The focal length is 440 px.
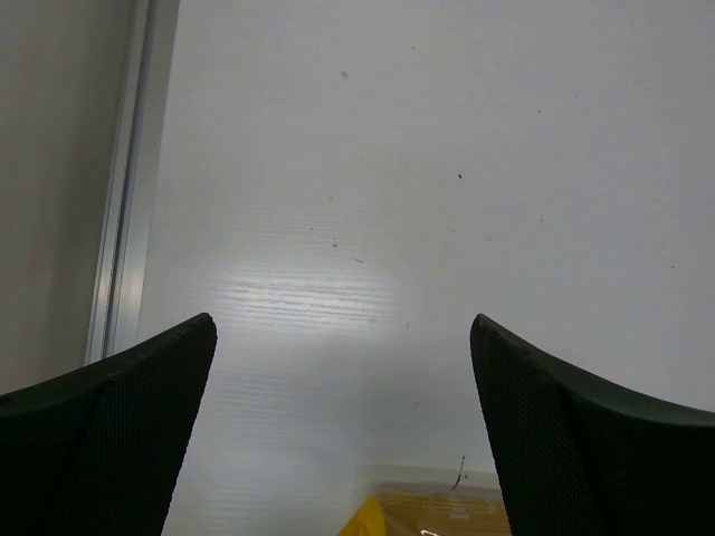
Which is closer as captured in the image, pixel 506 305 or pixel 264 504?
pixel 264 504

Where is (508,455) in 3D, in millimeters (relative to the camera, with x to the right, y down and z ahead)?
(38, 46, 109)

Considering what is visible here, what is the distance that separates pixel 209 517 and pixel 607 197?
42.4 centimetres

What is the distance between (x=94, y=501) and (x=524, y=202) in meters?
0.37

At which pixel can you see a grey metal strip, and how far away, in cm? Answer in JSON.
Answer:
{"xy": [129, 223], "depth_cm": 36.3}

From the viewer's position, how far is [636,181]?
0.39 metres

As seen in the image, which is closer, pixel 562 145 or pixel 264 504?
pixel 264 504

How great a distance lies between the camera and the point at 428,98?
0.39 meters

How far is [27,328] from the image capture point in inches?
13.75

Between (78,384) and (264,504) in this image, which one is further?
(264,504)

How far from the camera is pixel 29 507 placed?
68 mm

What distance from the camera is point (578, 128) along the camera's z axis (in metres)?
0.39

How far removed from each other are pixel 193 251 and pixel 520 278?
0.897 feet

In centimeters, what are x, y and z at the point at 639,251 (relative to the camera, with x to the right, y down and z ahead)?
(24.7, -1.8, 38.1)

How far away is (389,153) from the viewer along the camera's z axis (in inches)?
14.98

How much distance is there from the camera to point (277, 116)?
0.38 m

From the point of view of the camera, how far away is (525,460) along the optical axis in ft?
0.32

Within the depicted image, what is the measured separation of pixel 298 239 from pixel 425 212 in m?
0.11
